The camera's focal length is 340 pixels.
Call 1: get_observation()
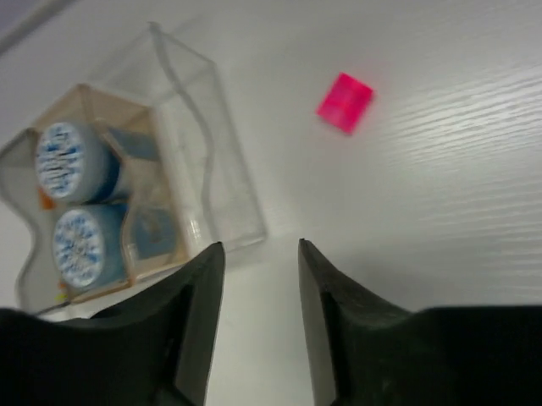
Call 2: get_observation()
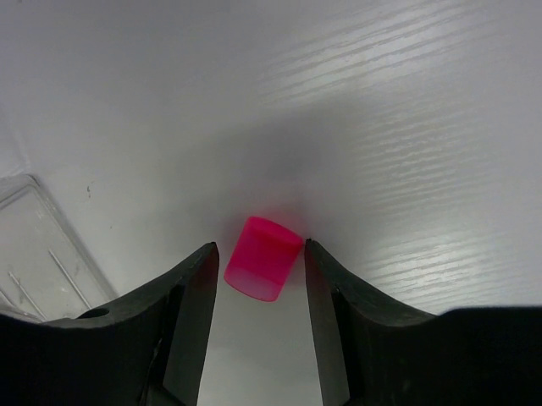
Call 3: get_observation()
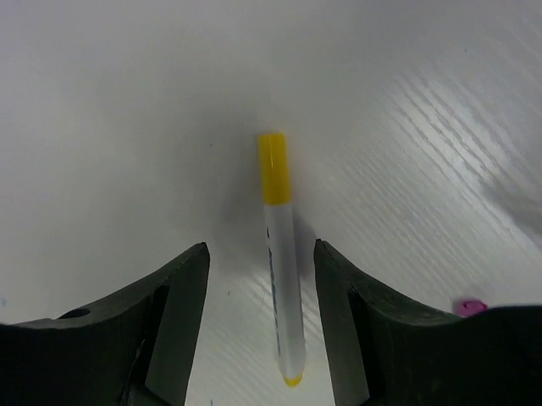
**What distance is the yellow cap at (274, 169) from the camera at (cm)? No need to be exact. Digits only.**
15

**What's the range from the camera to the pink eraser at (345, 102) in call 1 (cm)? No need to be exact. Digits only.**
21

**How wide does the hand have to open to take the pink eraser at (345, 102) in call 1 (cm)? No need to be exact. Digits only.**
3

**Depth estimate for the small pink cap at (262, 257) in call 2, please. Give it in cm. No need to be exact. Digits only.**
15

